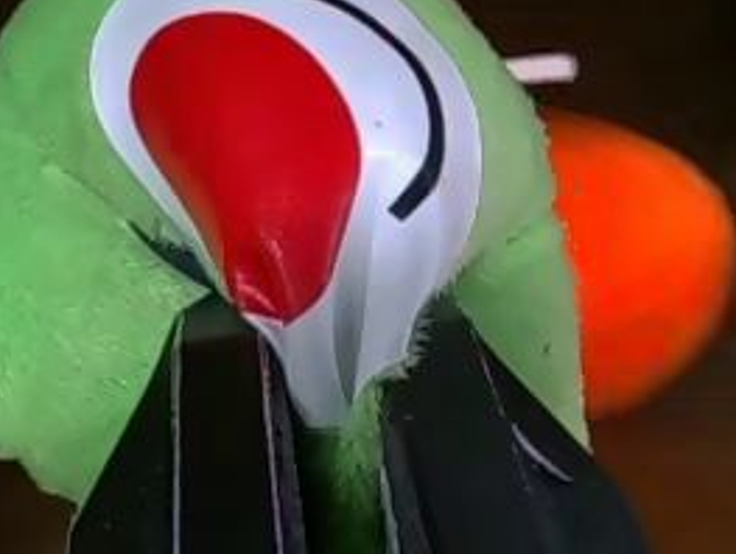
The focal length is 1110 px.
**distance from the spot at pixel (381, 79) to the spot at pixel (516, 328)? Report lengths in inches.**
around 0.9 in

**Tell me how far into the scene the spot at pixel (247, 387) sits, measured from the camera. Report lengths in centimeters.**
around 7.3 cm

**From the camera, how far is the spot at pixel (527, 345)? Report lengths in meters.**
around 0.091 m

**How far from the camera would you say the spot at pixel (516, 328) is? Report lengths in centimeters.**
around 9.1 cm

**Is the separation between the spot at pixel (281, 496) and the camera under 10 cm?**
yes

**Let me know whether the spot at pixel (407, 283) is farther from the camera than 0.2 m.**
no

